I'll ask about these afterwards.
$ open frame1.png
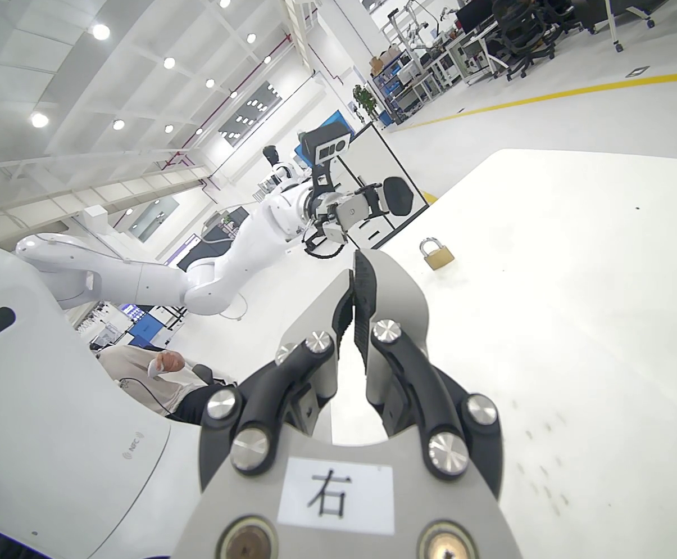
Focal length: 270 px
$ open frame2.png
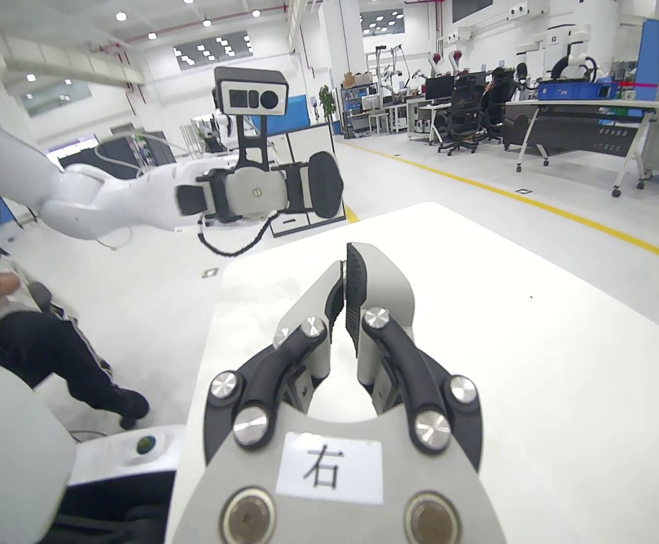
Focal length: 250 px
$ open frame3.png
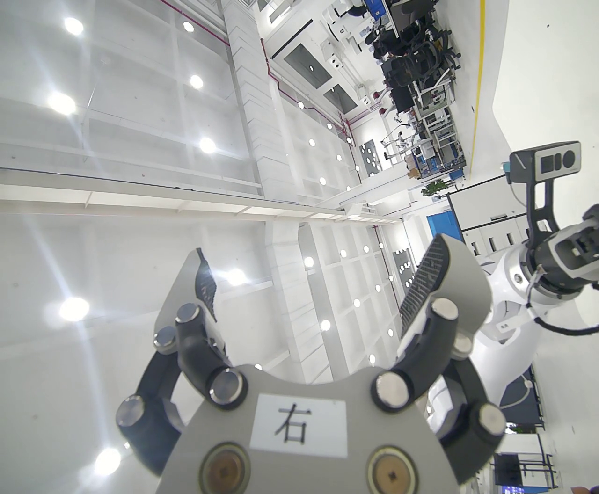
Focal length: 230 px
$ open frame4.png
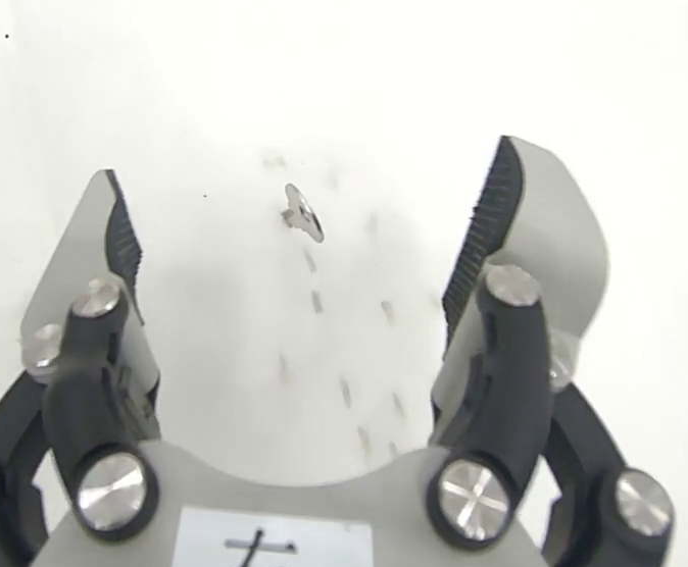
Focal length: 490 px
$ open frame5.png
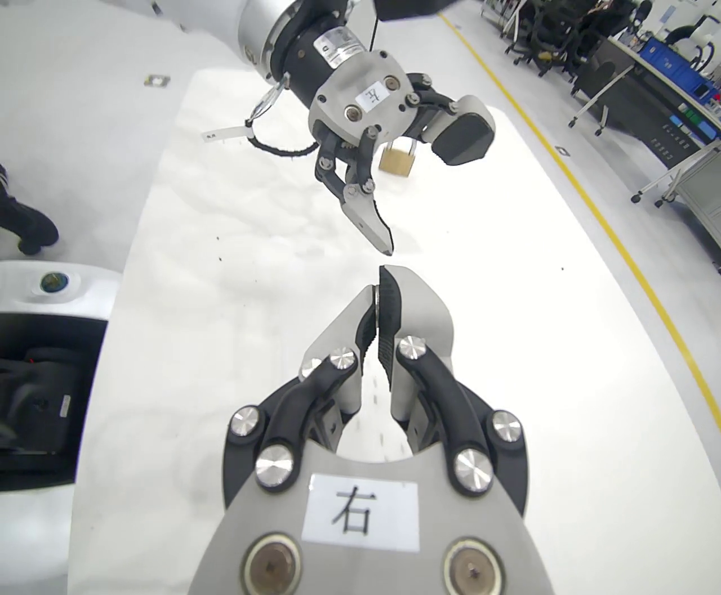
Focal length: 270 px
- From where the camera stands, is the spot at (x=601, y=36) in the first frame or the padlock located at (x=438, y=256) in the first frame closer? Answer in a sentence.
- Pretty sure it's the padlock located at (x=438, y=256) in the first frame.
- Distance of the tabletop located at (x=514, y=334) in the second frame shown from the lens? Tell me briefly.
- 31 centimetres, roughly.
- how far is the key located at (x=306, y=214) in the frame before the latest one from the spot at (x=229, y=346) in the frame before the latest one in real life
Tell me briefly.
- About 5 centimetres, straight-line.
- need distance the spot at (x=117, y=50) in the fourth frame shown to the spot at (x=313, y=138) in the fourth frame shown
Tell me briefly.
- Roughly 8 centimetres.
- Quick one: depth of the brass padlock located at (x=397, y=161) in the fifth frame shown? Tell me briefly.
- Close to 37 centimetres.
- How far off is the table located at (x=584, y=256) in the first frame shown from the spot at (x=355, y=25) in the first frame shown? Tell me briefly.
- Estimated: 611 centimetres.
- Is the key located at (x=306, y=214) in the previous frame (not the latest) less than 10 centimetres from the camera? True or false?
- False
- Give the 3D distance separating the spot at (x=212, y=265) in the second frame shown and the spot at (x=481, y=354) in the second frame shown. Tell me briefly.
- About 237 centimetres, straight-line.
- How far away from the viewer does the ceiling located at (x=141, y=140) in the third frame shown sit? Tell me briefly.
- 354 centimetres, roughly.
